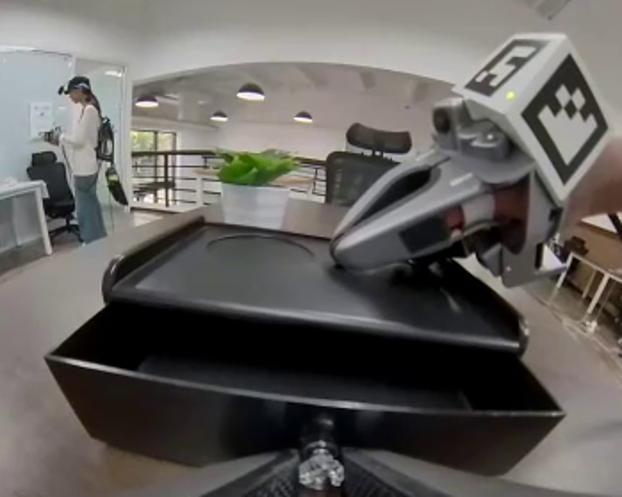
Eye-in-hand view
Camera-to-drawer @ (287, 405) range (cm)? Roughly is fine. Just the number.

9

Along the viewing direction, how far away is the spot at pixel (351, 132) (cm)? Roughly is fine. Just the number.

148

Depth to the spot at pixel (232, 102), please. In cm, please. Roughly is fine. Just the number.

461

